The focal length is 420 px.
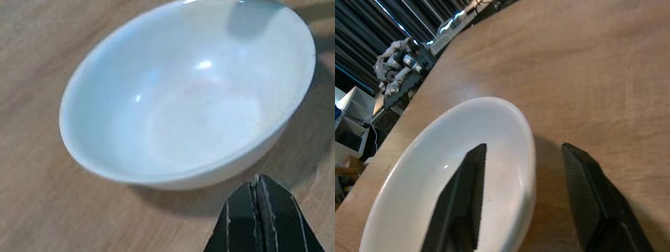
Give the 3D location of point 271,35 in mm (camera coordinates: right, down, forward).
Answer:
(63, -55, 248)

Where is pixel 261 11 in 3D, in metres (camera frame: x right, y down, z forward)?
(0.058, -0.070, 0.252)

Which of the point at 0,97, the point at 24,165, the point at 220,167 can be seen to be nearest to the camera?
the point at 220,167

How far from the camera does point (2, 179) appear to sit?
0.303m

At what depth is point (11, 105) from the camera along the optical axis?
36.4 cm

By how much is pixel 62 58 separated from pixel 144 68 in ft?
0.420

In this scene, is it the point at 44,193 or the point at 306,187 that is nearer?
the point at 306,187

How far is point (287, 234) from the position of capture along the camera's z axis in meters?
0.077

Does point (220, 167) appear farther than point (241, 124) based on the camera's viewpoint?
No

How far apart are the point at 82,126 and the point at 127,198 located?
1.95 inches

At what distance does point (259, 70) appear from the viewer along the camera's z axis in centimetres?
25.6

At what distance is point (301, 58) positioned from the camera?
217 millimetres

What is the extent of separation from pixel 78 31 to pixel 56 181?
0.178 meters

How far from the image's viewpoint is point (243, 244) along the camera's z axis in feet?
0.252

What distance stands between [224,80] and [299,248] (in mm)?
207

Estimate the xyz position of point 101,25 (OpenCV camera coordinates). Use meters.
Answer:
(-0.061, -0.093, 0.399)

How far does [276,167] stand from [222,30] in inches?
3.98

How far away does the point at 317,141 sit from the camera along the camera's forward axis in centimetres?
22.2

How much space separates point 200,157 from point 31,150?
0.135 meters

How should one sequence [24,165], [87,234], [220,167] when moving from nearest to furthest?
[220,167], [87,234], [24,165]

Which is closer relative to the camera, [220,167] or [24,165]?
[220,167]

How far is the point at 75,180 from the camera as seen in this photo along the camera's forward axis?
27.3cm

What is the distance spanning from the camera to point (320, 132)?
8.86 inches
